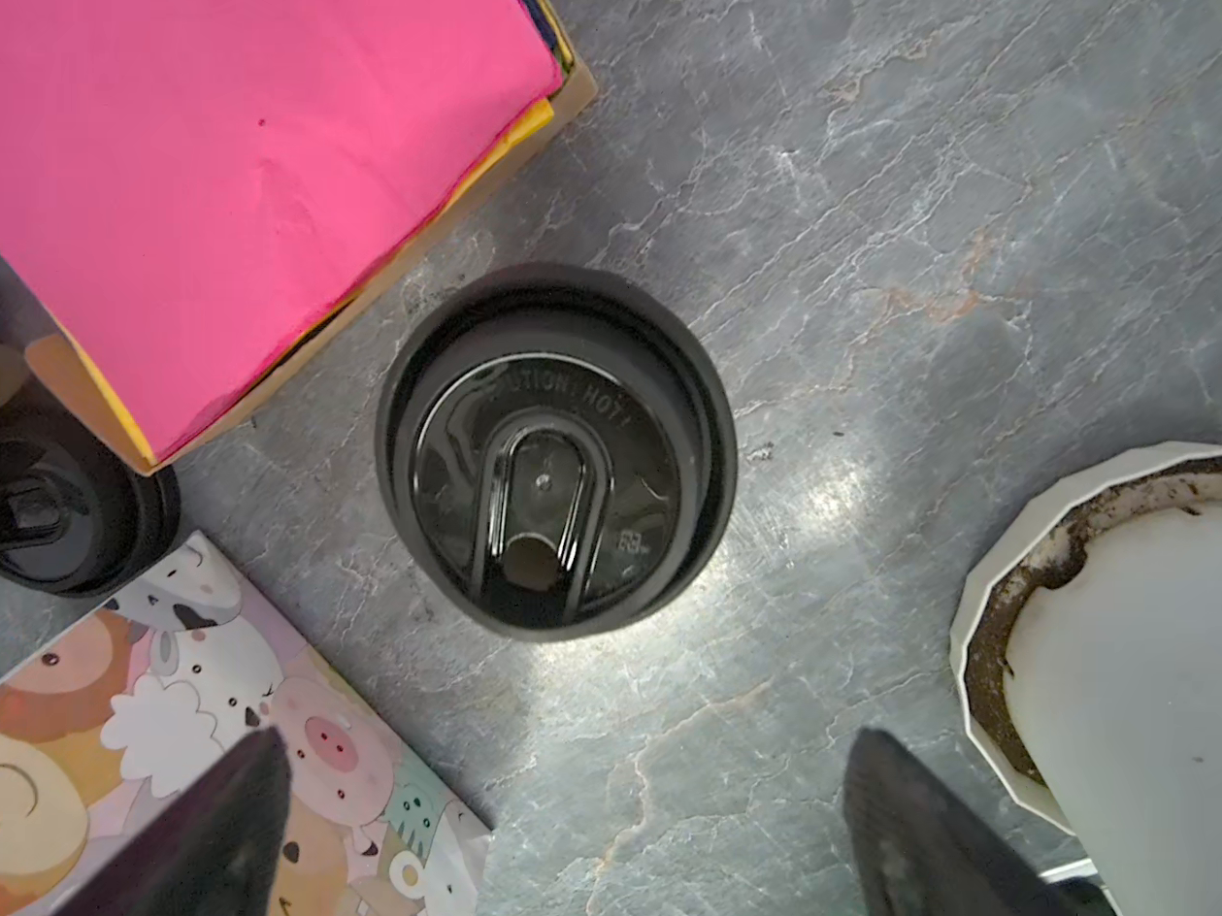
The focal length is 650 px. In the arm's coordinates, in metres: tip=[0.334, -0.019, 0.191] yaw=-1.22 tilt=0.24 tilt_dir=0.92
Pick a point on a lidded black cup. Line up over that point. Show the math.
Lidded black cup: pixel (556, 448)
Going straight down, the gripper lands at: (595, 570)
Error right in the image ≈ -0.009 m
Error up in the image ≈ 0.027 m
Image right, in the arm's axes = (cos(yaw), sin(yaw)) = (cos(-1.22), sin(-1.22)) = (0.344, -0.939)
Image up, in the arm's axes = (-sin(yaw), cos(yaw)) = (0.939, 0.344)
Move = error right * image right + error up * image up = -0.009 * (0.344, -0.939) + 0.027 * (0.939, 0.344) = (0.022, 0.018) m
New position = tip + move = (0.334, -0.019) + (0.022, 0.018) = (0.356, -0.001) m
Distance to move = sqrt(0.022^2 + 0.018^2) = 0.028 m
Lined up already (within 0.02 m)? 0.028 >= 0.02, so no
